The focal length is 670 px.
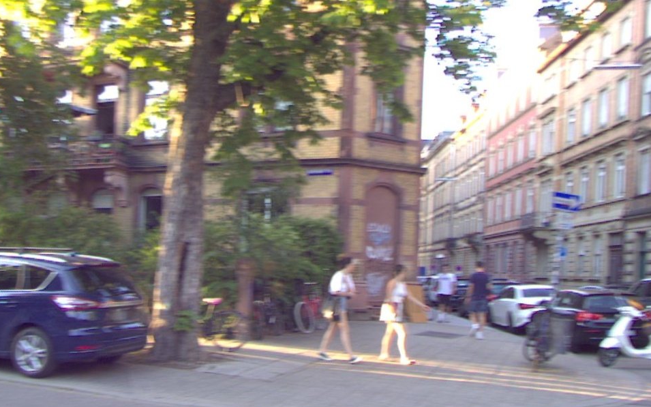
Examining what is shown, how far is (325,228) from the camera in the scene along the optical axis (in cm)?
1909

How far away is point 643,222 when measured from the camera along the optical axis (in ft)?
107

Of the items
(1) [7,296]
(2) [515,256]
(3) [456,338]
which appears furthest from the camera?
(2) [515,256]

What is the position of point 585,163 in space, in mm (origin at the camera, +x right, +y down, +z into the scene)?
(14253, -1972, 39993)

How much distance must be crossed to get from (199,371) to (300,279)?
6387 millimetres

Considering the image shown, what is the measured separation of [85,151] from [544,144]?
1273 inches

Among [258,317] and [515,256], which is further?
[515,256]

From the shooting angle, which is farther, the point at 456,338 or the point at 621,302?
the point at 456,338

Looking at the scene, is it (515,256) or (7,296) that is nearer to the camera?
(7,296)

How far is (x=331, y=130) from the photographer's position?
20.4 m

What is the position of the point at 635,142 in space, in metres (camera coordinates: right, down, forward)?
(14.24, -2.62, 33.90)

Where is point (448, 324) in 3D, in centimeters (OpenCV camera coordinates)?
(332, 320, 1871)

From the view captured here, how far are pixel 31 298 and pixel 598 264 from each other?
34.0m

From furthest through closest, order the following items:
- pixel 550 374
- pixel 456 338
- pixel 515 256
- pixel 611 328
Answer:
pixel 515 256, pixel 456 338, pixel 611 328, pixel 550 374

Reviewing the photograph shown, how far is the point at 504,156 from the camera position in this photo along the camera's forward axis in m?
56.0

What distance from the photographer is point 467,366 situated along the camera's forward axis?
1116 centimetres

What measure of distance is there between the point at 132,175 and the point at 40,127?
26.3ft

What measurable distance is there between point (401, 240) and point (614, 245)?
18.9m

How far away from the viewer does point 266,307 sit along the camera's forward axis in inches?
566

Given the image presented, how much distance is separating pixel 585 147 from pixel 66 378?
118ft

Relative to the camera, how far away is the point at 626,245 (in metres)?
33.9

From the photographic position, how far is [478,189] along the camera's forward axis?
207 feet

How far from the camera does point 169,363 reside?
9842 mm
